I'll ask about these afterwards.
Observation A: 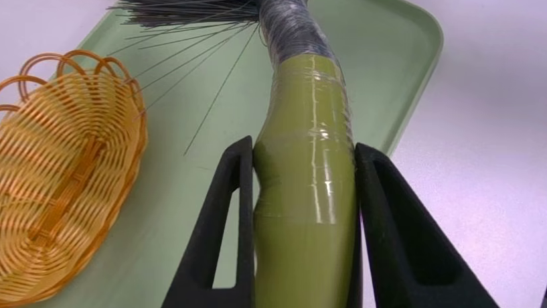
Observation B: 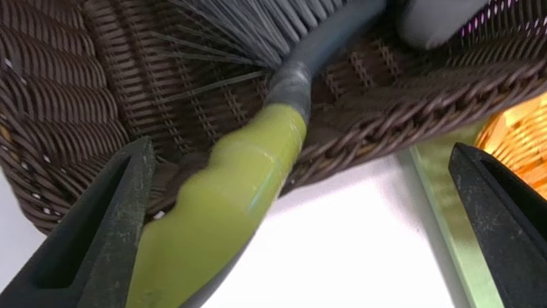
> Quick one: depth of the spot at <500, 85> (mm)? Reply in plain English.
The depth is 200 millimeters.
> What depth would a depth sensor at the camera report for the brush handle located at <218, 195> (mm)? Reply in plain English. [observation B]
About 134 millimeters.
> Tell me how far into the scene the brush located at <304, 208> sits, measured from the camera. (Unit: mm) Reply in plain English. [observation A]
Approximately 107 millimeters.
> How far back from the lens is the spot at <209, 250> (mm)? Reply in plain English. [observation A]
88 millimeters.
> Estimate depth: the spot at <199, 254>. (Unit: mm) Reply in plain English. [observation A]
It's 86 millimeters away.
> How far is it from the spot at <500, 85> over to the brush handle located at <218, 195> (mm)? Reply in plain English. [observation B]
Straight line: 145 millimeters.
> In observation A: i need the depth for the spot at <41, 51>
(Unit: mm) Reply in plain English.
377 millimeters from the camera.
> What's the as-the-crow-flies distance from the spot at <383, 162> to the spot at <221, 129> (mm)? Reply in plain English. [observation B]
Around 109 millimeters.
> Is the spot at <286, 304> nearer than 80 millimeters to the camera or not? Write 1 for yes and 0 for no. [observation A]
0
